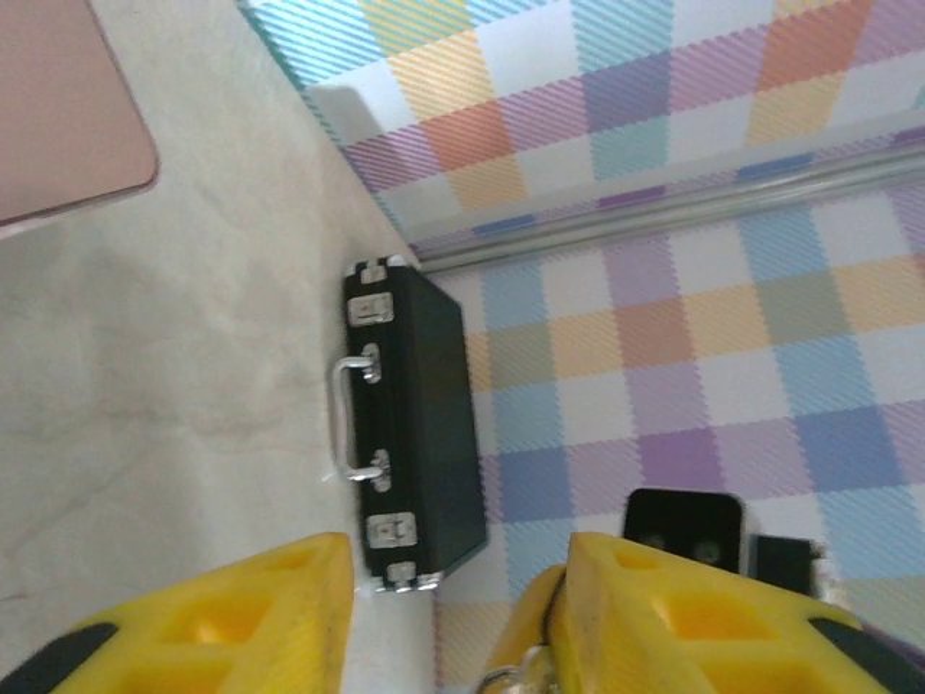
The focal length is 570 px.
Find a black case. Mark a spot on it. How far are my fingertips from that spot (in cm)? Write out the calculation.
Where the fingertips would meet: pixel (459, 563), depth ≈ 9.3 cm
Black case: pixel (422, 509), depth ≈ 47.9 cm
Ahead = object depth − fingertip depth = 47.9 − 9.3 = 38.6 cm
Right of the fingertips ≈ -2.7 cm
Down from the fingertips ≈ 10.1 cm
Total distance = √(ahead² + right² + down²) = √(38.6² + (-2.7)² + 10.1²) = 40.0 cm
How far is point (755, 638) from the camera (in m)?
0.062
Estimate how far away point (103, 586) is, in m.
0.250
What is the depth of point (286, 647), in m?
0.060
